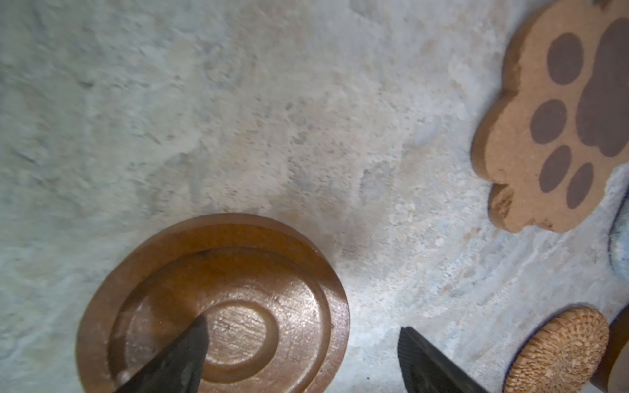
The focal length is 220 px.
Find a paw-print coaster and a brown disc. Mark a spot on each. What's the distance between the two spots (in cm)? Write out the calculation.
Paw-print coaster: at (549, 148), depth ≈ 11.5 cm
Brown disc: at (232, 268), depth ≈ 8.9 cm
Gap in the image plane ≈ 16.5 cm
Depth gap = 11.5 - 8.9 = 2.6 cm
Distance = sqrt(gap in the image plane^2 + depth gap^2) = sqrt(16.5^2 + 2.6^2) = 16.7 cm
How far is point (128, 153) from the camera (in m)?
0.078
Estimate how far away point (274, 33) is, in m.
0.080
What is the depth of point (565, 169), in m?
0.122
